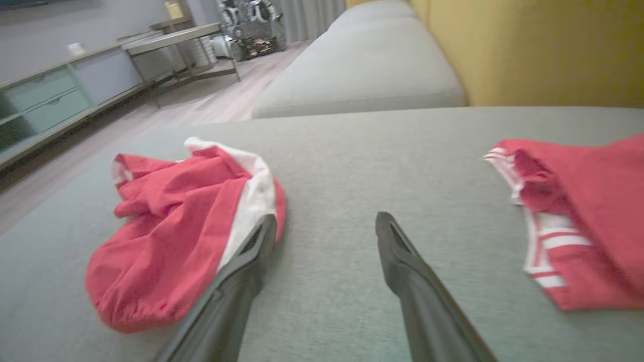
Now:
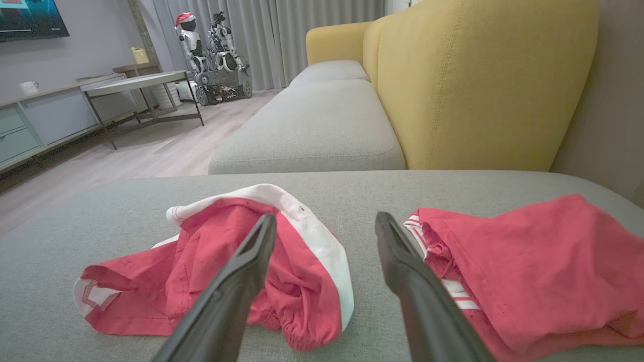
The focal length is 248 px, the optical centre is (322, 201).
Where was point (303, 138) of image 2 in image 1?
[349, 79]
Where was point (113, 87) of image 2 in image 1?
[153, 44]
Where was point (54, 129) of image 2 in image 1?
[102, 89]
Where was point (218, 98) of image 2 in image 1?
[252, 53]
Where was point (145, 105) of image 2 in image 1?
[182, 64]
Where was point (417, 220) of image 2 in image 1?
[503, 152]
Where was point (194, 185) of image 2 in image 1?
[240, 127]
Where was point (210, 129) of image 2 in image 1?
[246, 85]
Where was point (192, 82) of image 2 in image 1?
[226, 37]
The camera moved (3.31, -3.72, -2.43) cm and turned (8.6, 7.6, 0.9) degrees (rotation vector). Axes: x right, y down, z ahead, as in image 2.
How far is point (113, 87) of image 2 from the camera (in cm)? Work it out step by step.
In image 1: (153, 44)
Lens distortion: too large to triangulate
Depth by eye ≈ 178.2 cm
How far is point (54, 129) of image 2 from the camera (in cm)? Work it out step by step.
In image 1: (102, 89)
Lens distortion: too large to triangulate
Depth by eye ≈ 180.5 cm
